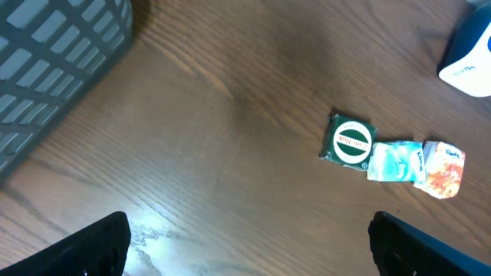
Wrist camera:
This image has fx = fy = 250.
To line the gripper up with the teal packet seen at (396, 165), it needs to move 200 millimetres to the right.
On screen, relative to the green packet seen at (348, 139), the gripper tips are lower.
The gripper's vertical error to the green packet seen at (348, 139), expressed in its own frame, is 74 millimetres down.
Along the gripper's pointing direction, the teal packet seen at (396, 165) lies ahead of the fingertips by 212 millimetres.
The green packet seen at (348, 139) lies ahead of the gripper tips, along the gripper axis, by 227 millimetres.
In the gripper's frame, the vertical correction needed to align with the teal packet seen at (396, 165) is 106 millimetres down.
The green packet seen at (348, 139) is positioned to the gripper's right.
